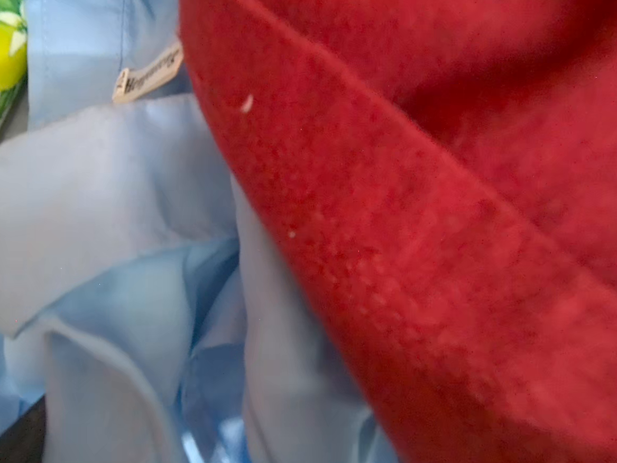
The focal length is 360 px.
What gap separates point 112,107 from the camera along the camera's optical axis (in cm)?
8.3

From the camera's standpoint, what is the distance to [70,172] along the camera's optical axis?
7.4 centimetres

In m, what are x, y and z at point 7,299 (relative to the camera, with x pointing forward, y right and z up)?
(0.065, -0.063, -0.014)

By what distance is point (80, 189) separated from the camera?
0.07 m

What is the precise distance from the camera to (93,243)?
0.07 metres

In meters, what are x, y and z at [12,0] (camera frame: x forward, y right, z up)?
(0.101, -0.103, 0.076)

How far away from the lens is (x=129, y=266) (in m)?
0.07

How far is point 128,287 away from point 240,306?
33 mm

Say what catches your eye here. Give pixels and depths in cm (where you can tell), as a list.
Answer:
- dark red garment [509,214]
- light blue cloth [97,193]: 7.4 cm

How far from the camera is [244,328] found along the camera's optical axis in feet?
0.31

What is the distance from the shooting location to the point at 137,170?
0.265 feet

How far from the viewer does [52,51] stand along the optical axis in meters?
0.11

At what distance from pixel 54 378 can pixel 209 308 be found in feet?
0.13
